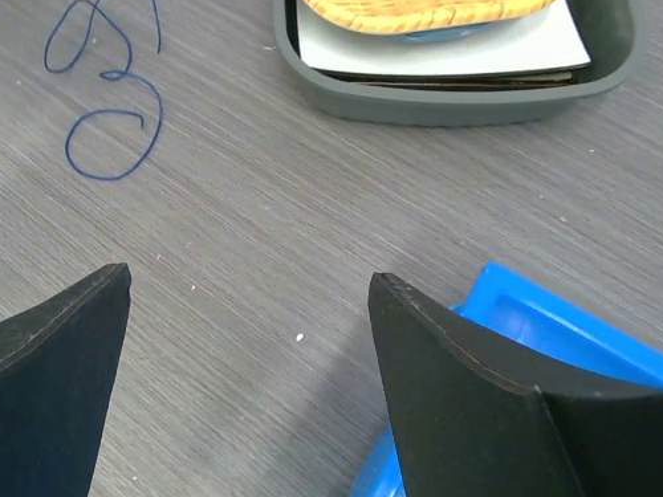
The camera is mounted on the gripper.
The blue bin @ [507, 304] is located 15.3 centimetres from the end effector's fingertips.
